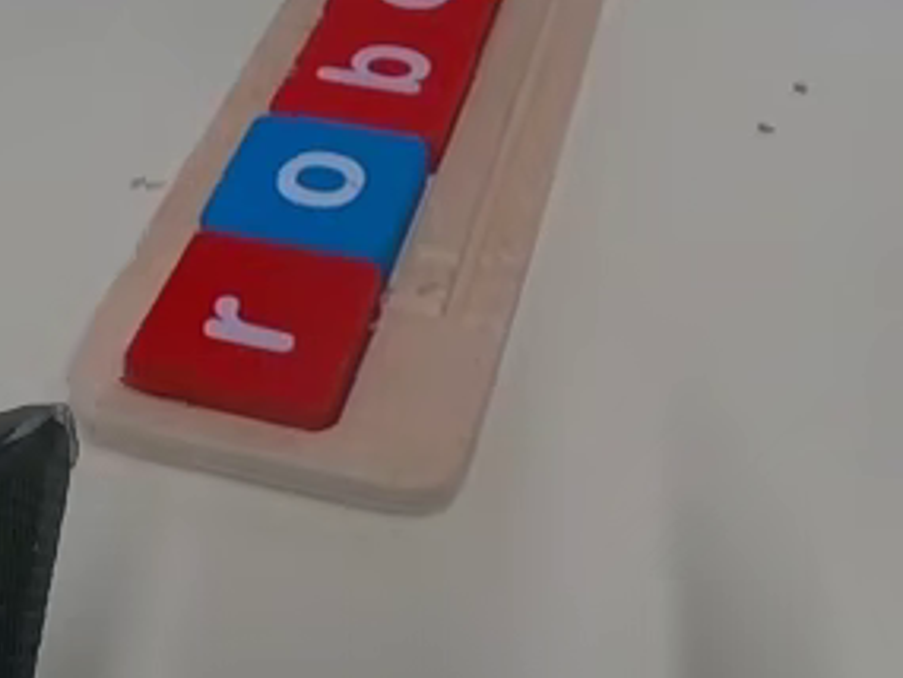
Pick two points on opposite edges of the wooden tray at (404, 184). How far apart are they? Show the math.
Real size ≈ 6.5 cm
Edges: (209, 127), (540, 224)
Size in the image = √((540 - 209)² + (224 - 127)²) = 345 px
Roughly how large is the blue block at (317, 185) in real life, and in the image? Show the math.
Real size ≈ 3.3 cm
Edges: (229, 163), (413, 209)
Size in the image = √((413 - 229)² + (209 - 163)²) = 190 px
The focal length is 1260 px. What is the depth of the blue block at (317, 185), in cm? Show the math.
Distance = focal length × real size / size in the image = 1260 × 3.3 / 190 = 21.9 cm
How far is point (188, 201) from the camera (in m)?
0.224
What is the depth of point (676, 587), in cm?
17.6
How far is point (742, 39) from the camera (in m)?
0.266
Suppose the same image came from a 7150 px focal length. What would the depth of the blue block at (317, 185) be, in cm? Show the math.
Distance = focal length × real size / size in the image = 7150 × 3.3 / 190 = 124.2 cm
